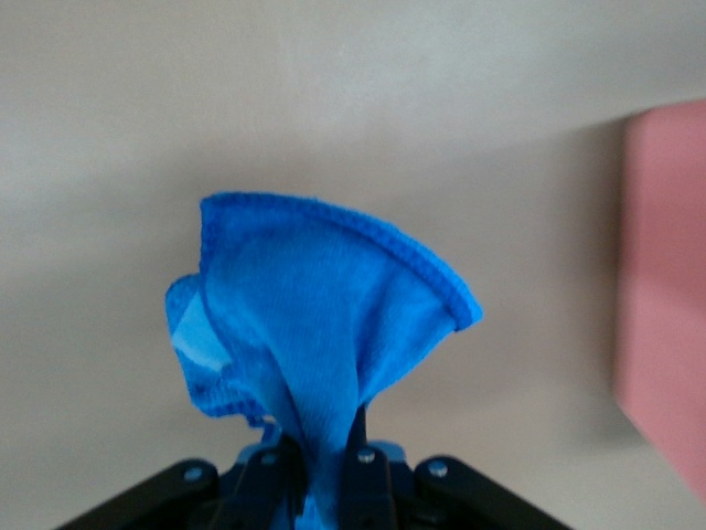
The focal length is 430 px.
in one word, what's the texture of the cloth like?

fuzzy

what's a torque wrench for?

it's for tightening bolts or nuts to a specific torque.

Which of these two is further from the camera: the point at <662, 308>, the rag at <320, 332>?

The point at <662, 308>.

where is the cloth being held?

it's pinched between the black jaws of the gripper.

distance the point at <662, 308> and point <537, 113>

5.2 in.

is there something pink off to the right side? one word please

yes

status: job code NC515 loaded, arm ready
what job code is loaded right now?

the job code loaded is NC515.

